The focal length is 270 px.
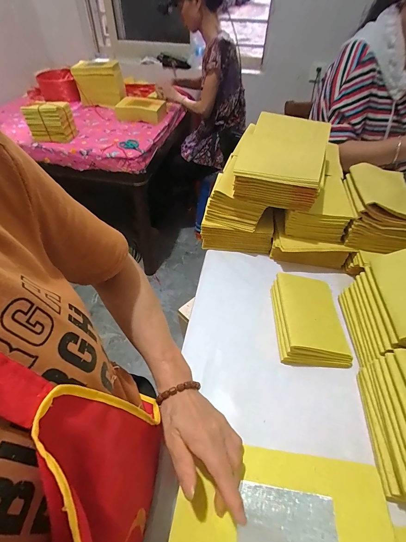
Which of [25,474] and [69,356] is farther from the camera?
[69,356]

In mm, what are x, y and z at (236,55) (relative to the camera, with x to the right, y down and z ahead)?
(172, -1117, 1376)

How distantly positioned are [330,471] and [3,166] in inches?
17.45

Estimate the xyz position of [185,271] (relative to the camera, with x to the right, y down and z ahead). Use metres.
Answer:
(-0.125, 0.002, 1.863)

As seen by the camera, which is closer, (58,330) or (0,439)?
(0,439)

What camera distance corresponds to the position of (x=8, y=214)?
18.8cm

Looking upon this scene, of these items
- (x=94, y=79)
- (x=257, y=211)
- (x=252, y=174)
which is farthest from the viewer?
(x=94, y=79)

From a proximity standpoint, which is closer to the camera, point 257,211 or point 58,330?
point 58,330

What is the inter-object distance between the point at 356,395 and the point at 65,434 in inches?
16.97

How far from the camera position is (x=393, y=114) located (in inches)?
33.12

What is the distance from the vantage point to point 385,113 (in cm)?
82.9

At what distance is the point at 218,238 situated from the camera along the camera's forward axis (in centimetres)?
63.7

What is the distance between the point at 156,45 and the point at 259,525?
94.64 inches

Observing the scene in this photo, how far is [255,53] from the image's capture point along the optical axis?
76.78 inches

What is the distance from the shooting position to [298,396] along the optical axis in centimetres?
45.3

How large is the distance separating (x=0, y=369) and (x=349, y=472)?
1.249 ft

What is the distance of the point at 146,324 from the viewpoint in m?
0.354

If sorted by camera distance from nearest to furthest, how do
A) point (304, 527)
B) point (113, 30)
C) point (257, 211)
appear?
1. point (304, 527)
2. point (257, 211)
3. point (113, 30)

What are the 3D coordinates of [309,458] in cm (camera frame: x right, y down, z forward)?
(13.0, 23.0, 32.5)

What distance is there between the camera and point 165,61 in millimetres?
1862

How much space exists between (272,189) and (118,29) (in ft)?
7.003

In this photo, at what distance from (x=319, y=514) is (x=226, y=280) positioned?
1.363 ft

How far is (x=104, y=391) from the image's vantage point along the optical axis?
0.649ft
